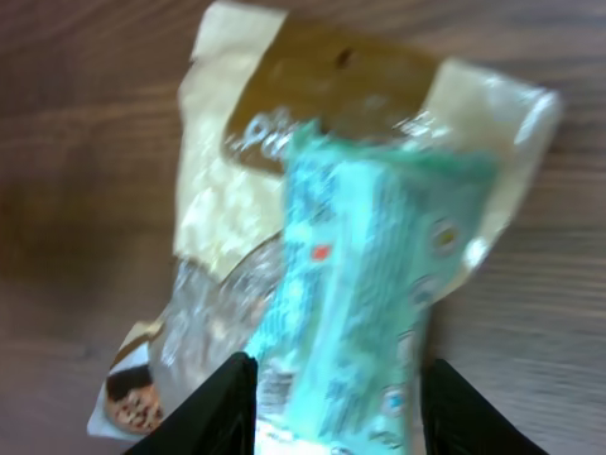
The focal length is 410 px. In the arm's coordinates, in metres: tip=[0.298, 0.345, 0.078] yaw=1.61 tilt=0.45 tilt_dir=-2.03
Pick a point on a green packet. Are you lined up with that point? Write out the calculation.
Green packet: pixel (384, 201)
Going straight down, the gripper lands at: (402, 303)
Gap right in the image ≈ -0.006 m
Gap up in the image ≈ 0.034 m
Image right, in the arm's axes = (cos(yaw), sin(yaw)) = (cos(1.61), sin(1.61)) = (-0.039, 0.999)
Image up, in the arm's axes = (-sin(yaw), cos(yaw)) = (-0.999, -0.039)
Move = gap right · image right + gap up · image up = -0.006 · (-0.039, 0.999) + 0.034 · (-0.999, -0.039) = (-0.034, -0.007) m
Goal = tip + move = (0.298, 0.345) + (-0.034, -0.007) = (0.264, 0.338) m
Distance to move = √((-0.034)² + (-0.007)²) = 0.035 m
Lined up (within 0.02 m)? 0.035 ≥ 0.02, so no
